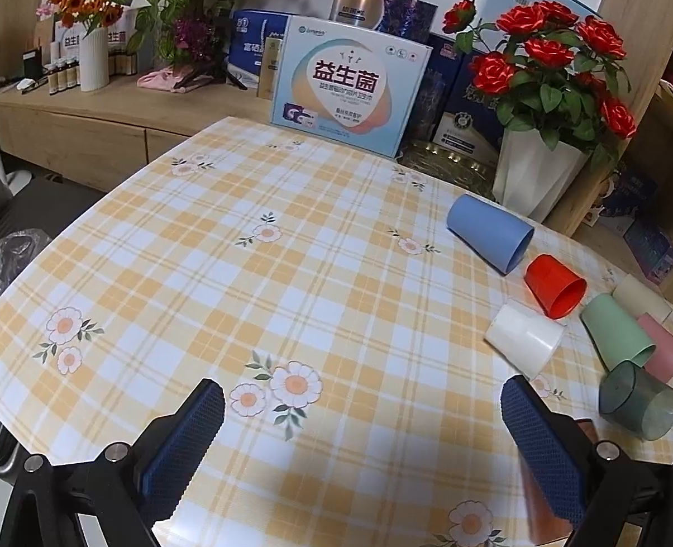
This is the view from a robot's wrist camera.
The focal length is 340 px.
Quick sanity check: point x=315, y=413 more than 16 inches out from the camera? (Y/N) N
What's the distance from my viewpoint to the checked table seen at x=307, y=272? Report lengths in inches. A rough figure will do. 13 inches
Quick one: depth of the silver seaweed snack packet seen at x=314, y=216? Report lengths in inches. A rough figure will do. not in the image
